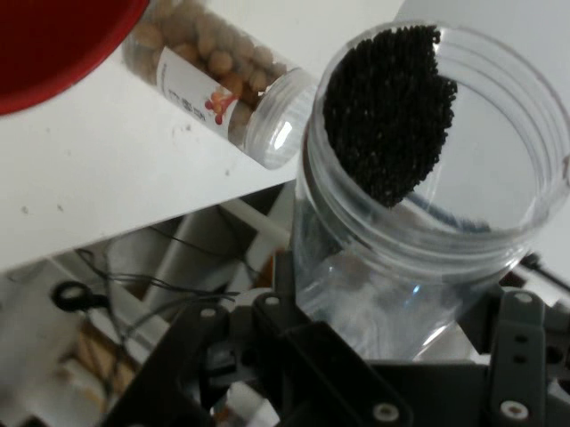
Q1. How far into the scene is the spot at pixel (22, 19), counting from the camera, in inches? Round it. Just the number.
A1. 9

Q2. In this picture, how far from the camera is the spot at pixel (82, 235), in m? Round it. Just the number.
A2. 0.43

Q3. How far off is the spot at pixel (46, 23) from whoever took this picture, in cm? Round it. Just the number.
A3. 24

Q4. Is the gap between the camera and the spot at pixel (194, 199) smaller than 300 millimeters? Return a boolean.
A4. False

